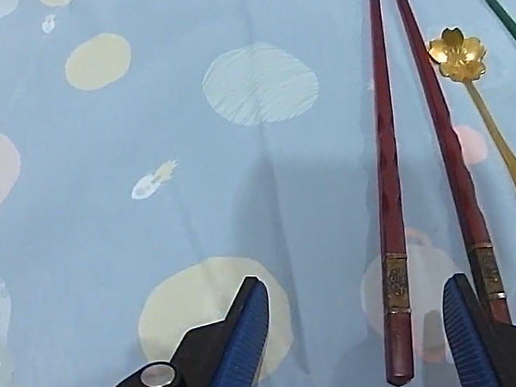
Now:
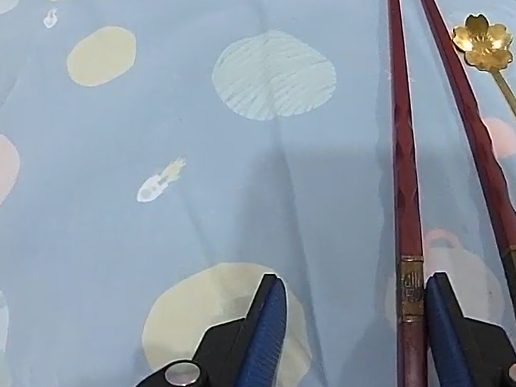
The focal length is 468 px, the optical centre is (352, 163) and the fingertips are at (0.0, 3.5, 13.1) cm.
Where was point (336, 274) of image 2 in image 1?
[319, 270]
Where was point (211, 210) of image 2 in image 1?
[201, 208]
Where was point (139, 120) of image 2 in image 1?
[134, 124]
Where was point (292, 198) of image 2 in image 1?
[276, 199]
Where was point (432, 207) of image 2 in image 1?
[409, 210]
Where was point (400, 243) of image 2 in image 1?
[385, 242]
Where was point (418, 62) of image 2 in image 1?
[397, 73]
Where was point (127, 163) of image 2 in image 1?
[122, 165]
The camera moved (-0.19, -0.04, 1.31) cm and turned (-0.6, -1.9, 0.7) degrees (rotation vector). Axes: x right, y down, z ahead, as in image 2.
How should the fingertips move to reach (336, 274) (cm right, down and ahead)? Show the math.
Same point in image 1: (319, 270)
Lens distortion: small
Without the rotation = (319, 270) rotated by (0.6, 1.9, -0.7) degrees = (336, 265)
Shift in y = 265 − 274 = -9 px, too small to triangulate
Depth ≈ 13.1 cm
Right of the camera = (x − centre x) × depth ÷ focal length = (336 − 352) × 13.1 ÷ 468 = -0.4 cm
Down from the camera = (y − centre y) × depth ÷ focal length = (274 − 163) × 13.1 ÷ 468 = 3.1 cm
Offset = (right, down, depth) − fingertips = (-0.4, 3.1, 13.1) − (0.0, 3.5, 13.1) = (-0.4, -0.4, 0.0) cm
Between the fingers? yes
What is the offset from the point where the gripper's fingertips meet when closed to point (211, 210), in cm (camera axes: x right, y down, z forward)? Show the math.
Same point in image 1: (201, 208)
Lens distortion: small
Without the rotation = (201, 208) rotated by (0.6, 1.9, -0.7) degrees = (219, 204)
Shift in x = 219 − 211 = 8 px, too small to triangulate
Depth ≈ 14.1 cm
Right of the camera ≈ -4.4 cm
Down from the camera ≈ 1.4 cm
Offset = (right, down, depth) − fingertips = (-4.4, 1.4, 14.1) − (0.0, 3.5, 13.1) = (-4.4, -2.1, 1.0) cm
Between the fingers? no
